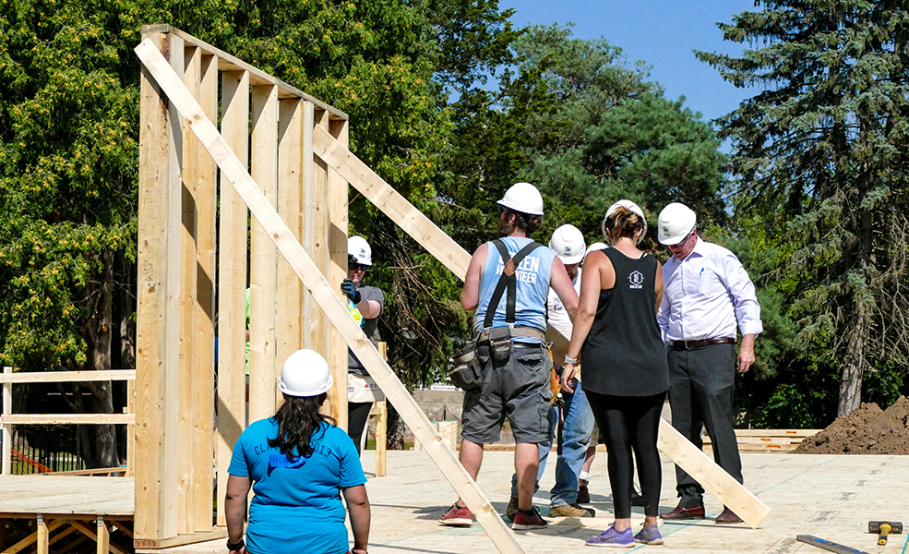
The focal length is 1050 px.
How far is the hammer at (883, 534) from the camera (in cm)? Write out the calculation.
Opposite edges: (868, 530), (902, 530)
Actual size parallel to the image plane ≈ 18.2 cm
Size in the image = 902 - 868 = 34 px
Distance from the camera = focal length · actual size / size in the image = 1050 · 18.2 / 34 = 562.1 cm
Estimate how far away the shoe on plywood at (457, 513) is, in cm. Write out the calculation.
Opposite edges: (438, 520), (472, 520)
Actual size parallel to the image plane ≈ 19.2 cm
Size in the image = 472 - 438 = 34 px
Distance from the camera = focal length · actual size / size in the image = 1050 · 19.2 / 34 = 592.9 cm
